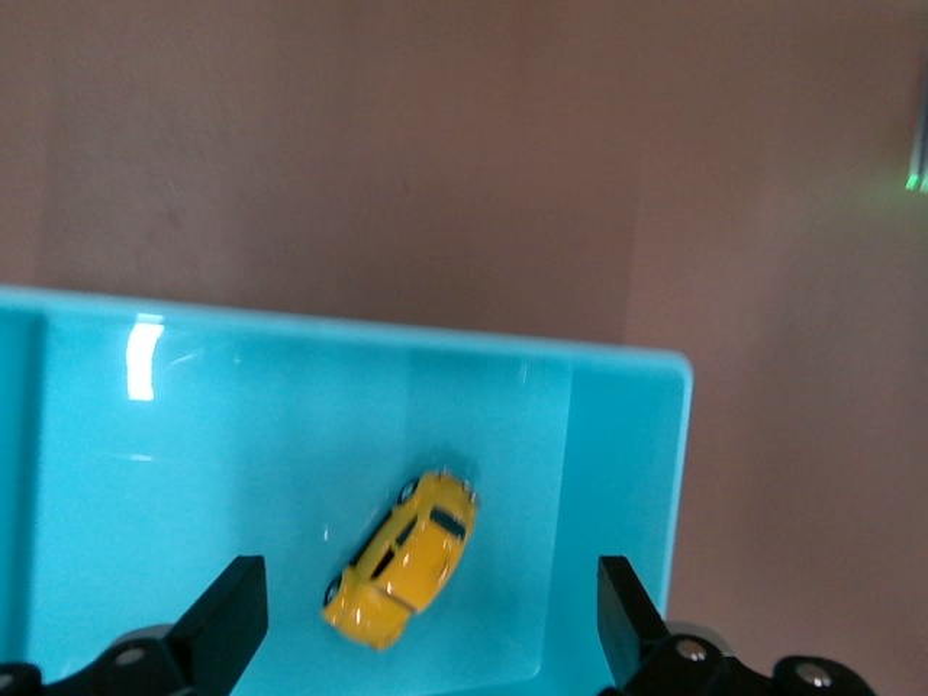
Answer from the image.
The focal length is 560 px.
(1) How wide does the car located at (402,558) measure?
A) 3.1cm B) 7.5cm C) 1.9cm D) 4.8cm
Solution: D) 4.8cm
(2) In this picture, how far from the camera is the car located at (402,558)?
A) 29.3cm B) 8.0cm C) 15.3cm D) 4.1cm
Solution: A) 29.3cm
